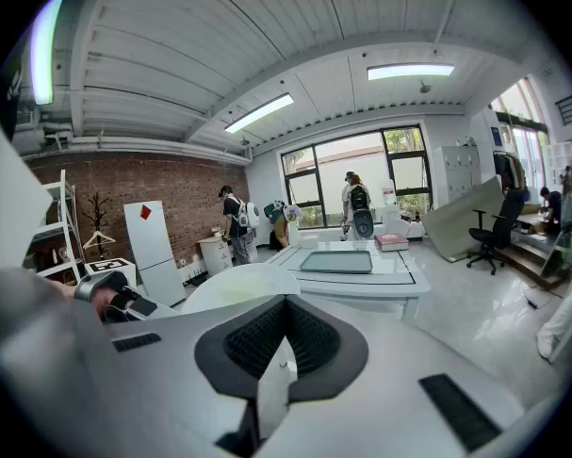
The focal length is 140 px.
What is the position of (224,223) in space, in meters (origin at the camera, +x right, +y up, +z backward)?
(-1.523, 0.128, -3.389)

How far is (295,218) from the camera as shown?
1066 millimetres

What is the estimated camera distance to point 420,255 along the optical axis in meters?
1.927

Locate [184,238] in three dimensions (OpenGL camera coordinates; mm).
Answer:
(-2010, -197, -2479)

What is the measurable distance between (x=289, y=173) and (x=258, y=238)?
217.3 cm

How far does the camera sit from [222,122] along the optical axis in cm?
227.8

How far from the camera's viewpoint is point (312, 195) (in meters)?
3.703

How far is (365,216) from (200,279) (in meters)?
3.162

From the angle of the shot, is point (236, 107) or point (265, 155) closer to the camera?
point (236, 107)

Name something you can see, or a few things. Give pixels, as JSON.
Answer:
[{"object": "plate", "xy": [239, 285]}]

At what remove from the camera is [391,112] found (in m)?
2.017

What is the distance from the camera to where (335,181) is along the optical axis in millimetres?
3355

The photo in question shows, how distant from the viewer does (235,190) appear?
3.767 meters

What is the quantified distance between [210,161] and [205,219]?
143.4 centimetres

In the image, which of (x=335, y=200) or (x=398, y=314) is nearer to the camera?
(x=398, y=314)

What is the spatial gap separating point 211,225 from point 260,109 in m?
2.522

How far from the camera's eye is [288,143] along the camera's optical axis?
337.8cm

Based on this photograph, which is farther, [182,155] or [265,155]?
[265,155]
